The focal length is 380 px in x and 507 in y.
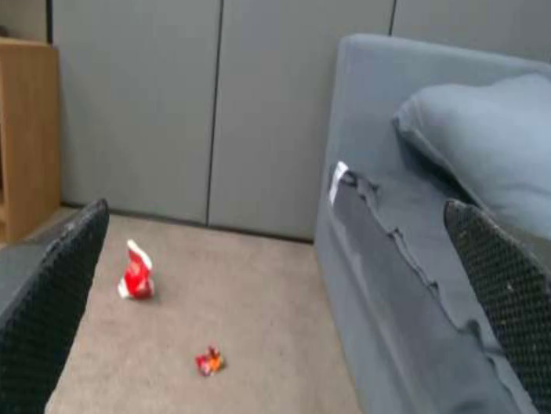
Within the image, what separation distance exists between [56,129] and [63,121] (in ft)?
0.12

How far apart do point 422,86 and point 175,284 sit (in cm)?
83.7

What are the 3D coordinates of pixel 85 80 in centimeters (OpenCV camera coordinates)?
(-64.1, -32.0, 123.5)

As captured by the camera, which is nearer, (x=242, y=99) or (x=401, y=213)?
(x=401, y=213)

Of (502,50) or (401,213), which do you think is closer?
(401,213)

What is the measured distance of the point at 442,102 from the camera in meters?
0.98

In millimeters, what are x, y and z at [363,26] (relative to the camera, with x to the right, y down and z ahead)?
(283, -441, 1268)

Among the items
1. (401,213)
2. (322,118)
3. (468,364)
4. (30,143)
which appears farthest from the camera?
(322,118)

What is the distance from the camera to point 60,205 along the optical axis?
4.347ft

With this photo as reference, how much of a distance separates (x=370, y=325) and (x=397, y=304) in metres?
0.17

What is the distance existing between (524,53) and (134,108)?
1.31m

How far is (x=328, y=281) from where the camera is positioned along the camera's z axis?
112.8cm

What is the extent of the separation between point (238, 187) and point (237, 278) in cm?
31.5

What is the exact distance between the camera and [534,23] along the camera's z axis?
130.8cm

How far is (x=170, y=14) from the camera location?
47.70 inches

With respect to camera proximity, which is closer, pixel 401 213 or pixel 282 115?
pixel 401 213

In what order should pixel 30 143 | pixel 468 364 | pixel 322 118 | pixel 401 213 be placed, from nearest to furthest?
1. pixel 468 364
2. pixel 401 213
3. pixel 30 143
4. pixel 322 118

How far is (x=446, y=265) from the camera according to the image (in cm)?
56.9

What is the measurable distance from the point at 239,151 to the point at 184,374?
0.69 meters

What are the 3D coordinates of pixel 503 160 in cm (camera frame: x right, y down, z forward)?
(43.6, -6.7, 76.8)

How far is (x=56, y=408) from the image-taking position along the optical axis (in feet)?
2.15

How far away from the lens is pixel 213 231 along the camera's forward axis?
1370 mm

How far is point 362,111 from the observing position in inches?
46.12
